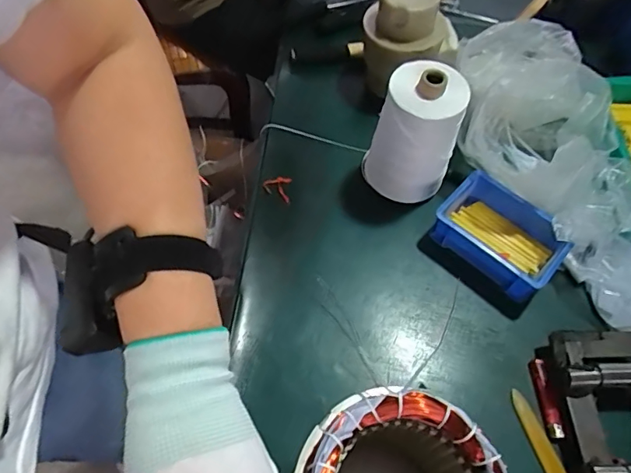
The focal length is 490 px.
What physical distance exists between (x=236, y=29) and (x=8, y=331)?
3.110 feet

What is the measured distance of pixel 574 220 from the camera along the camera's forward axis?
56.2cm

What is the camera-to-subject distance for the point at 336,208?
25.63 inches

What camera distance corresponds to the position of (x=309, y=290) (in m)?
0.587

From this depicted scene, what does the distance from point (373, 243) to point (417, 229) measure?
59mm

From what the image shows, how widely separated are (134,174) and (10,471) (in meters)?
0.219

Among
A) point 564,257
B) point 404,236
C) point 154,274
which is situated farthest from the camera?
point 404,236

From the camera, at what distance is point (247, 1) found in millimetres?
1020

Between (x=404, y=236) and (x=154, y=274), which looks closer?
(x=154, y=274)

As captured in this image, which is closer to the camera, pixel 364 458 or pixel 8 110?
pixel 364 458

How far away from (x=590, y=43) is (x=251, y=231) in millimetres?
641

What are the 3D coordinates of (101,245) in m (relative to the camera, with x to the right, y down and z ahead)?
(-0.125, 0.005, 0.284)

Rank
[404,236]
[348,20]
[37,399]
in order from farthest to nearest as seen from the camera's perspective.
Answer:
[348,20]
[404,236]
[37,399]

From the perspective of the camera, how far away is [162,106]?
11.88 inches

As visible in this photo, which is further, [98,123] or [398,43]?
[398,43]

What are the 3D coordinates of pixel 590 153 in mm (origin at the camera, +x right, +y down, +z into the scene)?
(330, -99, 584)

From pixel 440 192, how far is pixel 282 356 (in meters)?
0.313

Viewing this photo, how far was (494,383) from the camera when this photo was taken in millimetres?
539

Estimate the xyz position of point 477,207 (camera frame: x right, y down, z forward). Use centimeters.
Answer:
(20.7, -3.7, 62.3)

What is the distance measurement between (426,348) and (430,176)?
20.4cm

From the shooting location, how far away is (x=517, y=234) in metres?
0.601

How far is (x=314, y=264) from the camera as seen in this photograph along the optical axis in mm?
609

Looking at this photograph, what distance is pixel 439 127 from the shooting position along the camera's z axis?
515mm
